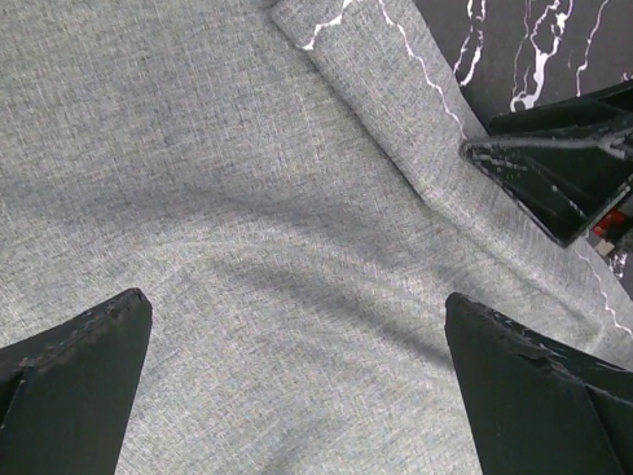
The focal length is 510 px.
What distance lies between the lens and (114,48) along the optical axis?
0.23m

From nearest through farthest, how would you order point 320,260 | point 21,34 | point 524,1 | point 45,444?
point 45,444 < point 21,34 < point 320,260 < point 524,1

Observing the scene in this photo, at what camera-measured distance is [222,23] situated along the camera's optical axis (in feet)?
0.83

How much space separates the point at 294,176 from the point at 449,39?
0.13 m

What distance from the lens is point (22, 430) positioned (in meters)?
0.08

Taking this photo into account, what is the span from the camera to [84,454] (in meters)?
0.10

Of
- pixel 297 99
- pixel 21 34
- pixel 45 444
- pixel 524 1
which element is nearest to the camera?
pixel 45 444

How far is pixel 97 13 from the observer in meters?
0.23

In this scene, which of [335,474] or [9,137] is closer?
[9,137]

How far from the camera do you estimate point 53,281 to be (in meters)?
0.24

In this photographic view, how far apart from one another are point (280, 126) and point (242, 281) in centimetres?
8.8

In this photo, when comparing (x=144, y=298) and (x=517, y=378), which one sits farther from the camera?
(x=144, y=298)

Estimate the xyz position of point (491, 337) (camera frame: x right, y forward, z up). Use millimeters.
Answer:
(40, 116, -23)

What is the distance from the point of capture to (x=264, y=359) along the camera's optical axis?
0.969 feet

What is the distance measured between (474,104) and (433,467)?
0.25 metres

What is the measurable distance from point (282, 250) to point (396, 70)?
115mm

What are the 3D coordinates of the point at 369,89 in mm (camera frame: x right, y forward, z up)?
(28, 269, 79)

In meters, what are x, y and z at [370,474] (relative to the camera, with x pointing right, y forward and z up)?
(0.037, 0.343, -0.161)

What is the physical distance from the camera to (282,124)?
0.895ft

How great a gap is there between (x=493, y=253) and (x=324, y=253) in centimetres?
12.3

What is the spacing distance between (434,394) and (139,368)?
10.20 inches

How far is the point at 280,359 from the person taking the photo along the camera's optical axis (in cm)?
29.9

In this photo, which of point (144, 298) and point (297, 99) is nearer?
point (144, 298)
